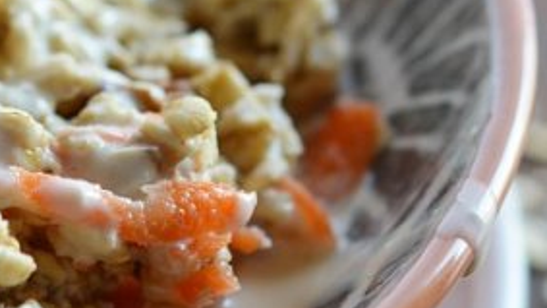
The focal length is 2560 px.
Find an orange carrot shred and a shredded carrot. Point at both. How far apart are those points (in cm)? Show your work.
Orange carrot shred: pixel (182, 214), depth ≈ 29.8 cm
Shredded carrot: pixel (103, 208), depth ≈ 29.4 cm
Offset in the image plane ≈ 0.9 cm
Depth offset = 29.8 - 29.4 = 0.4 cm
Total distance = √(offset in the image plane² + depth offset²) = √(0.9² + 0.4²) = 1.0 cm
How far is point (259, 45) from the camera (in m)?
0.35
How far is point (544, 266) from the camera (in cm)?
36.8
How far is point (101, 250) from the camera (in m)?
0.29
